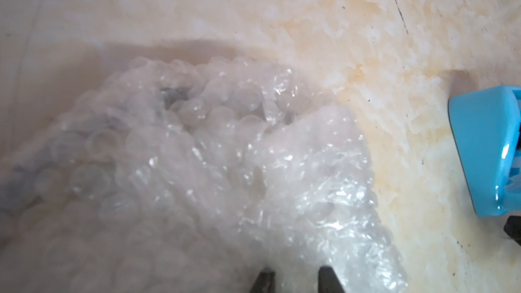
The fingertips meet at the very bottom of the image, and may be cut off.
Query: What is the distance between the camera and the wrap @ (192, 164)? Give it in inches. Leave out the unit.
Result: 3.2
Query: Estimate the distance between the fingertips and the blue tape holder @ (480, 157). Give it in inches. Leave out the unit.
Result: 7.5
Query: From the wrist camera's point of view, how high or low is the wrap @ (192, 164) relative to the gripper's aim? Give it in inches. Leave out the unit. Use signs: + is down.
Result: -1.8
